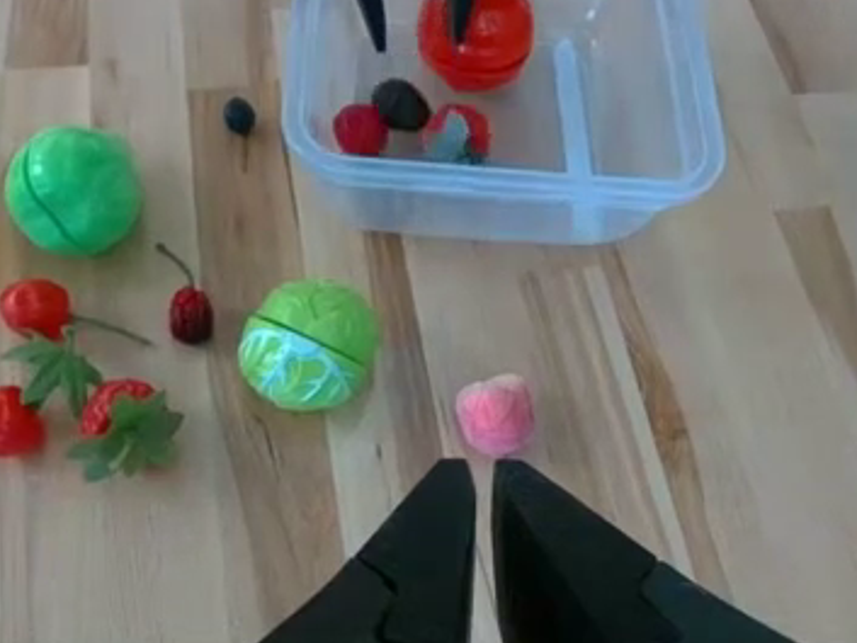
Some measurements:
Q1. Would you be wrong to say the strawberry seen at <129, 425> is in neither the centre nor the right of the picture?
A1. no

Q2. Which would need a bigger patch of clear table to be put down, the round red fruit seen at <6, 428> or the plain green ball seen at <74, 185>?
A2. the plain green ball

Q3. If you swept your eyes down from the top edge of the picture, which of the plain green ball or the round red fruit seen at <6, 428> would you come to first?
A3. the plain green ball

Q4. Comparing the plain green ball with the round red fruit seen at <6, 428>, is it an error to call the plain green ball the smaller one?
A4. yes

